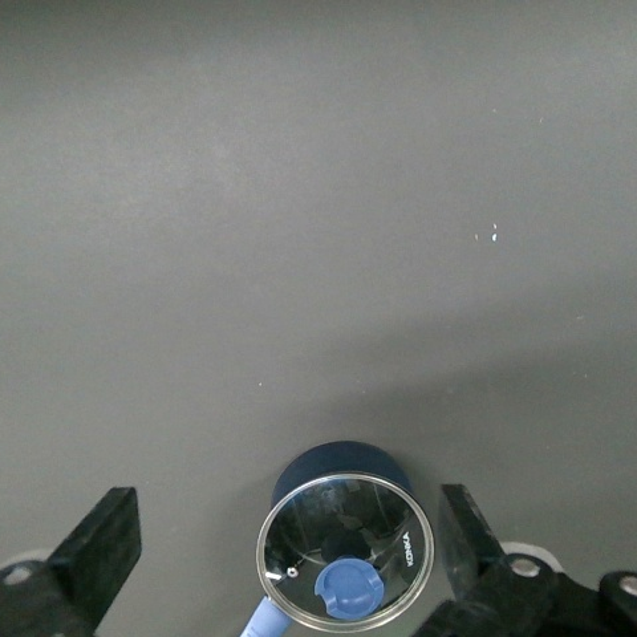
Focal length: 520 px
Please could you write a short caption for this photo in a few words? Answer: Lidded blue pot between gripper jaws
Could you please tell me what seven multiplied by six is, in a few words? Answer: It is forty-two
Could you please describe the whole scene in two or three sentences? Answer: A small dark blue pot with a clear glass lid, a blue knob and a light blue handle sits on a plain grey surface. Black gripper jaws reach in from the bottom corners on either side of it. The rest of the surface is empty apart from a few tiny pale specks and some soft shadows.
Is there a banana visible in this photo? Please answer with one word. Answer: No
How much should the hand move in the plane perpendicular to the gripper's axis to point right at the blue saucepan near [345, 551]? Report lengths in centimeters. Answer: 3 centimeters to the right, then 18 centimeters down.
